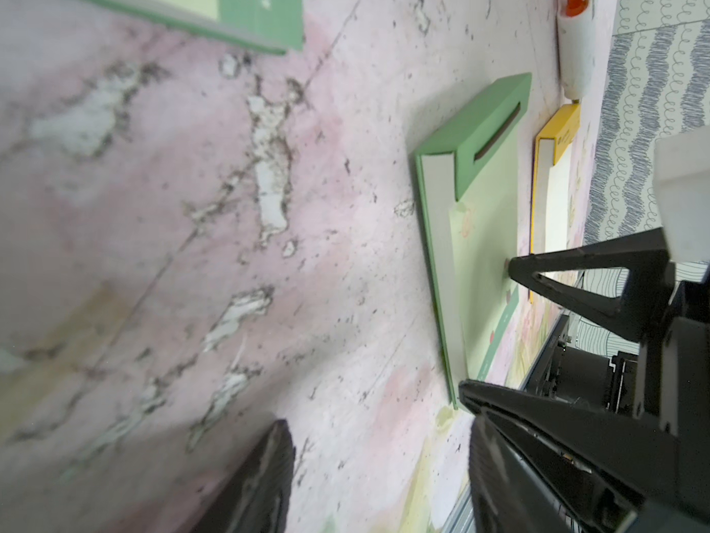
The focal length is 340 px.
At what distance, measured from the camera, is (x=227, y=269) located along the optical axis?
0.258ft

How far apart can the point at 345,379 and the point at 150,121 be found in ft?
0.292

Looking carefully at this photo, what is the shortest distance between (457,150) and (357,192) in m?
0.036

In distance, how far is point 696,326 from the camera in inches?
5.04

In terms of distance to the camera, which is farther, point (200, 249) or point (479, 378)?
point (479, 378)

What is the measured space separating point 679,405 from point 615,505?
46 millimetres

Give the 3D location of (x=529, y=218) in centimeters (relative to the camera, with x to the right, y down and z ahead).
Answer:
(14.6, -3.8, 27.4)

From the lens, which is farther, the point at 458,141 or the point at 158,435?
the point at 458,141

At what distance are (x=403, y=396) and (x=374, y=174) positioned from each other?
9.3 cm

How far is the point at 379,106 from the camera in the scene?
0.350 ft

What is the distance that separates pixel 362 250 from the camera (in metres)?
0.113

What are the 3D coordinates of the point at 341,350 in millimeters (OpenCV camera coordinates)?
(-4, 25, 115)

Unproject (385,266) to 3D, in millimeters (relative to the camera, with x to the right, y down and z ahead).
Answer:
(11, 0, 125)

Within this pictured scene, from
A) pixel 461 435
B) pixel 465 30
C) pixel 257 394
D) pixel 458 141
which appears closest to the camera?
pixel 257 394

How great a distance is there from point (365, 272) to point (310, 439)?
51 mm

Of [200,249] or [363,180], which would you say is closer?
[200,249]

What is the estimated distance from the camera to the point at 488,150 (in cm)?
12.8

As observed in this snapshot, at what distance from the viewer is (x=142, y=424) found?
7.2 centimetres

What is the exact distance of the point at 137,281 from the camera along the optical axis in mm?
66

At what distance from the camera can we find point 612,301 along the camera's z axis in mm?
196

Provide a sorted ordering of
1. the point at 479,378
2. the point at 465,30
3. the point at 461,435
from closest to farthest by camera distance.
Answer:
1. the point at 465,30
2. the point at 479,378
3. the point at 461,435

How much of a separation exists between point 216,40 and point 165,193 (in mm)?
30

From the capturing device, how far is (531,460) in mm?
151
